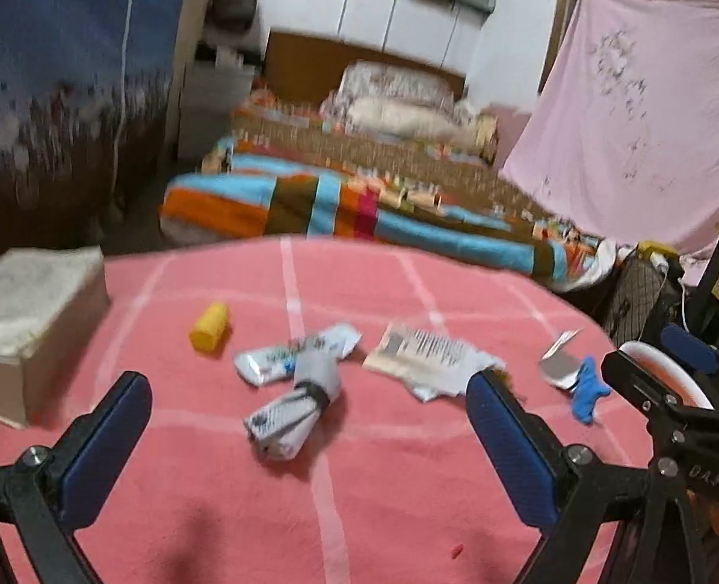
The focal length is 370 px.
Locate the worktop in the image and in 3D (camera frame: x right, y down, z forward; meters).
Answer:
(372,551), at (0.009, 0.103, 0.122)

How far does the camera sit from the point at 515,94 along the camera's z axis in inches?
75.01

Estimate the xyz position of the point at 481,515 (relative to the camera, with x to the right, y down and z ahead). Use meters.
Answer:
(0.061, 0.104, 0.145)

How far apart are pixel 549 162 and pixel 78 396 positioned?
6.311 feet

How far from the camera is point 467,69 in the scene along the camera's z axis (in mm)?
2360

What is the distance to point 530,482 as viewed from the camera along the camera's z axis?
70 millimetres

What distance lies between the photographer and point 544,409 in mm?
211

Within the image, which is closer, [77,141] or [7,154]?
[7,154]

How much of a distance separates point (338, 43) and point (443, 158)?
116.4cm

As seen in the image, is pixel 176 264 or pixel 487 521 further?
pixel 176 264

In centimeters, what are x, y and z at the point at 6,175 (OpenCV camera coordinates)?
(-68.9, -22.6, 45.2)

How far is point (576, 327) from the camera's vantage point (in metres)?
0.306

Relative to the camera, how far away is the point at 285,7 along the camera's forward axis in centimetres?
191.7

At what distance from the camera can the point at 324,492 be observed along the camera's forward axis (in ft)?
0.458

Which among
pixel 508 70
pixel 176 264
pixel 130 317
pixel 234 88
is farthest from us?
pixel 508 70

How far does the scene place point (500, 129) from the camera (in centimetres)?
205.8

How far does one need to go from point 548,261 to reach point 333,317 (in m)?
0.734

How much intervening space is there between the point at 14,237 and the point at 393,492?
85.0 cm
